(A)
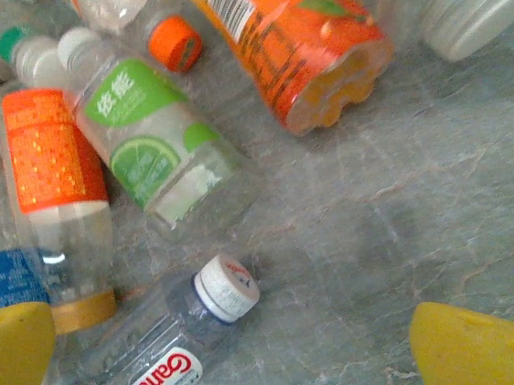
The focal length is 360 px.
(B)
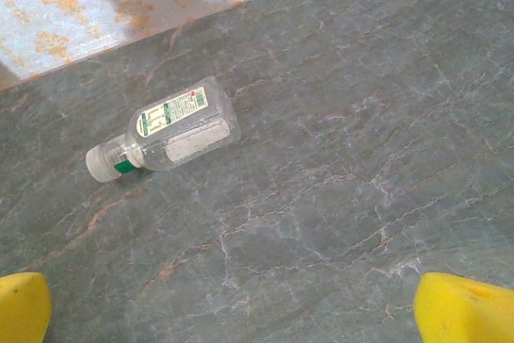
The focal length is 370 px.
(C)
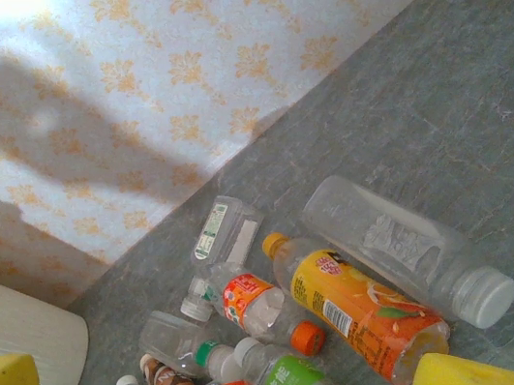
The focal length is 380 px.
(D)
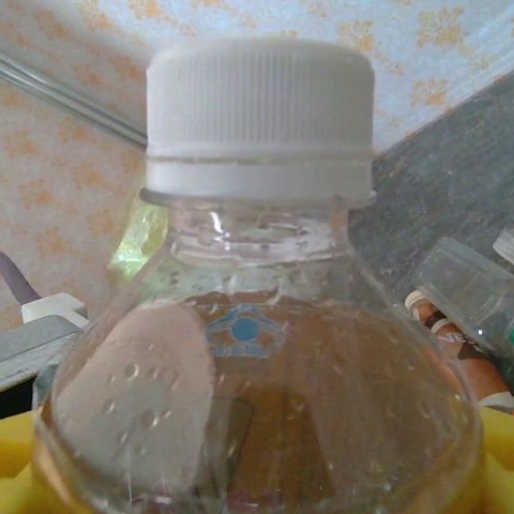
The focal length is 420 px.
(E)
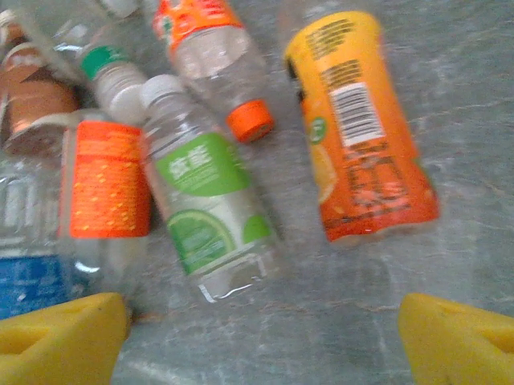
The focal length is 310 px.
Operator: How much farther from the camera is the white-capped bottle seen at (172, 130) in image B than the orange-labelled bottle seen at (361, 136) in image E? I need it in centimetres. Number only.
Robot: 19.2
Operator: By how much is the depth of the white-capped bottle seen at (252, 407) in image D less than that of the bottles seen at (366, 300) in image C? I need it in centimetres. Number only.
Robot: 24.3
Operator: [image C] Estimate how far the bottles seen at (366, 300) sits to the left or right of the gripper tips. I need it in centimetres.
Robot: right by 11.3
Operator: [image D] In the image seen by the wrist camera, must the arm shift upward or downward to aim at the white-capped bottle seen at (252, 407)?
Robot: up
